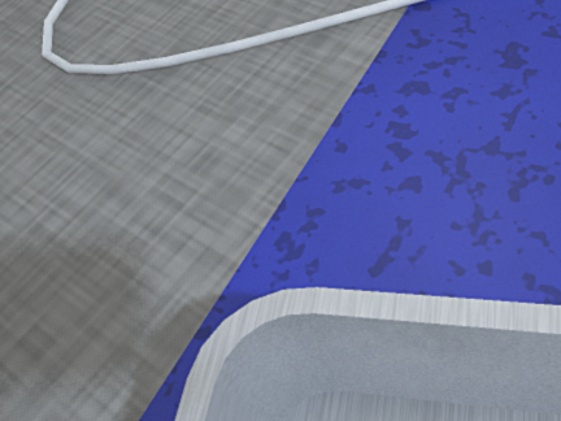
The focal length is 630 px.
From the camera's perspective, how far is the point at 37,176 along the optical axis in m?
0.23

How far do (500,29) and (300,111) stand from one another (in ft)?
0.25

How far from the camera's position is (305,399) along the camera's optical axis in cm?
15.5

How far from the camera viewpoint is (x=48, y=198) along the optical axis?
0.722ft

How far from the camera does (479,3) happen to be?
230mm

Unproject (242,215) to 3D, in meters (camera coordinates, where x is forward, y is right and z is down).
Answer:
(0.197, -0.012, 0.002)

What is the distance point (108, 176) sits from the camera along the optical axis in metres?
0.22

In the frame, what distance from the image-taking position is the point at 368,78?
0.721 ft

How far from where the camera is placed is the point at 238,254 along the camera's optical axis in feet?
0.62

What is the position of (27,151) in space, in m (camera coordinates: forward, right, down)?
(0.236, -0.091, -0.021)

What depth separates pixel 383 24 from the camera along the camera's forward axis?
0.23m

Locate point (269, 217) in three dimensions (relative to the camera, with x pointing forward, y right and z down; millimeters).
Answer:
(195, -3, 2)

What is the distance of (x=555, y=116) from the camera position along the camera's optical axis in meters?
0.19
